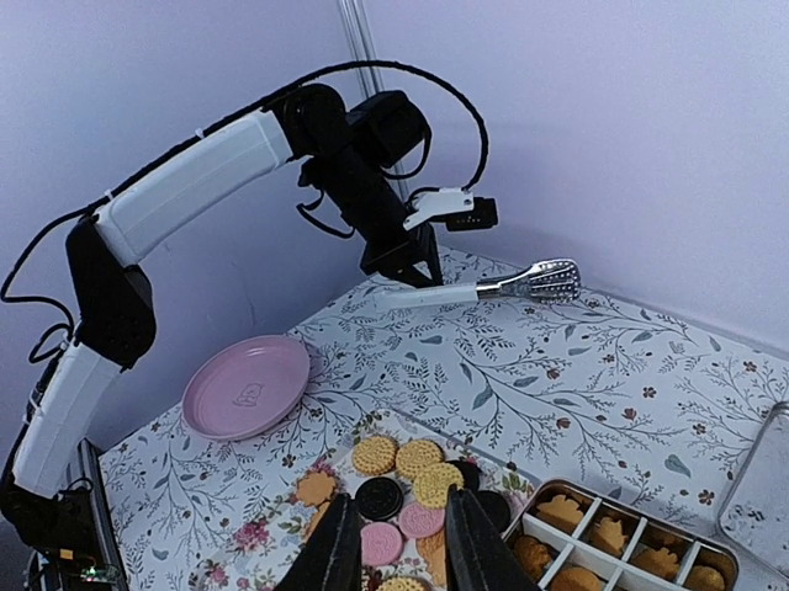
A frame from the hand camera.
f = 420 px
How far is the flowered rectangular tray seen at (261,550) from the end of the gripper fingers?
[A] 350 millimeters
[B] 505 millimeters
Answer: A
